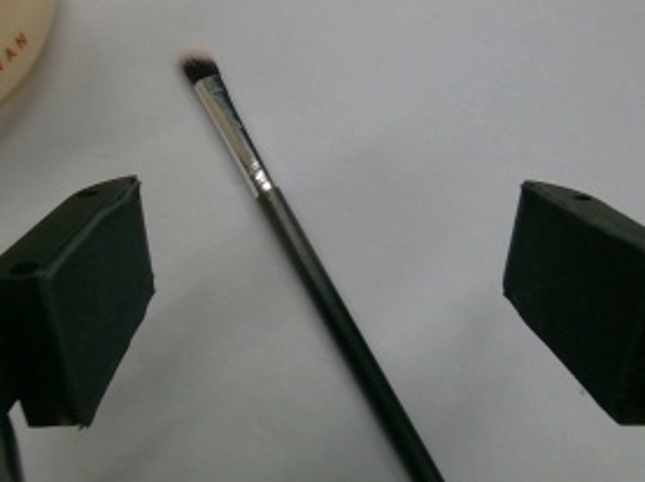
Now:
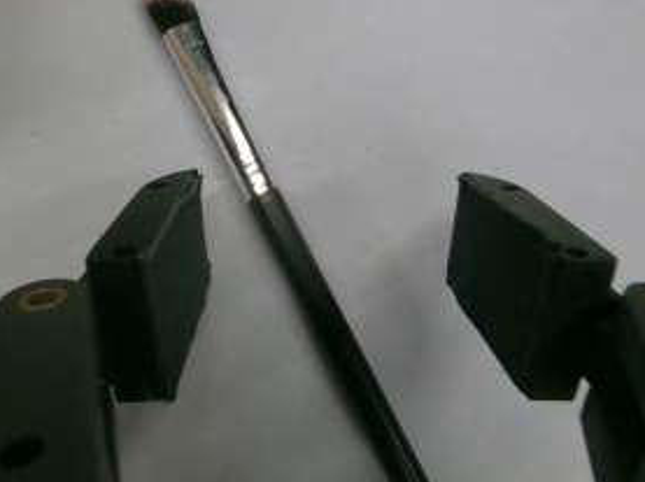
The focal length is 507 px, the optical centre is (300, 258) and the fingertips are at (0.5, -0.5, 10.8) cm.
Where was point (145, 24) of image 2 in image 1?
[181, 79]
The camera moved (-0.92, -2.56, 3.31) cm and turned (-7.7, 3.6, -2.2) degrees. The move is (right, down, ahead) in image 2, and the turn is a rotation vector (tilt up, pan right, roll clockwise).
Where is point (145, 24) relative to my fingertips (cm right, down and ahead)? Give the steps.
Same point in image 1: (181, 79)
Lens distortion: small
With the camera's turn undone = (181, 79) rotated by (7.7, -3.6, 2.2) degrees = (147, -11)
Parallax in y = -11 − 24 = -35 px
Pixels from centre = -11 − 258 = -269 px
Depth = (focal length × move down − pixels from centre × move ahead) ÷ parallax = (507 × (-2.56) − (-269) × 3.31) ÷ (-35) = (-1297.92 − (-890.39)) ÷ (-35) = -407.53 ÷ (-35) = 11.6 cm
Right of the camera = (x − centre x) × depth ÷ focal length = (145 − 300) × 11.6 ÷ 507 = -3.5 cm
Down from the camera = (y − centre y) × depth ÷ focal length = (24 − 258) × 11.6 ÷ 507 = -5.4 cm
From the fingertips = (right, down, depth) − fingertips = (-3.5, -5.4, 11.6) − (0.5, -0.5, 10.8) = (-4.0, -4.9, 0.8) cm
Between the fingers? no
